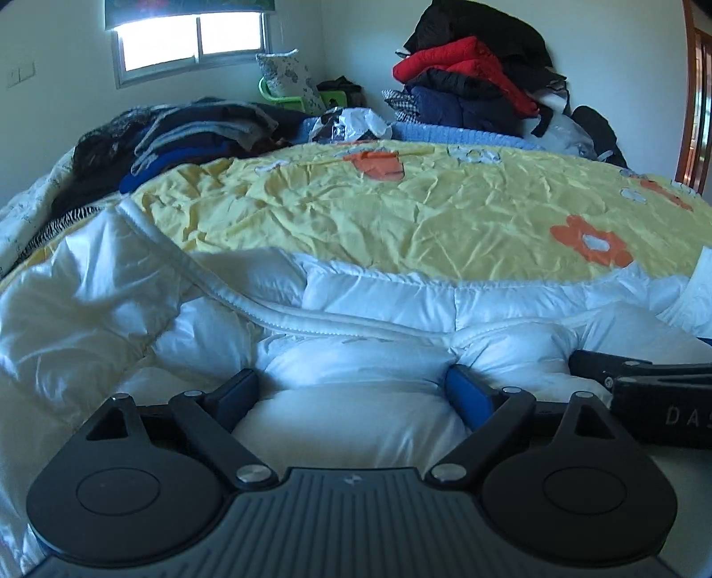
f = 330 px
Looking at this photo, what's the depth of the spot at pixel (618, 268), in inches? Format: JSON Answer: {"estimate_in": 9.3}
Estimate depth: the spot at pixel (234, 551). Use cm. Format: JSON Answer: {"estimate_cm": 3.8}
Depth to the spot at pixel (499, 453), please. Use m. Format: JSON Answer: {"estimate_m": 0.068}
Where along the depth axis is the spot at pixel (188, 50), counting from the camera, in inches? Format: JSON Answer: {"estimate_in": 56.5}
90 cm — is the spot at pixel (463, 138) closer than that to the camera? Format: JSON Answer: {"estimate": true}
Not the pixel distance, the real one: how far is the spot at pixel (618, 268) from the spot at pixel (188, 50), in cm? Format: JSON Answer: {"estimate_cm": 227.1}
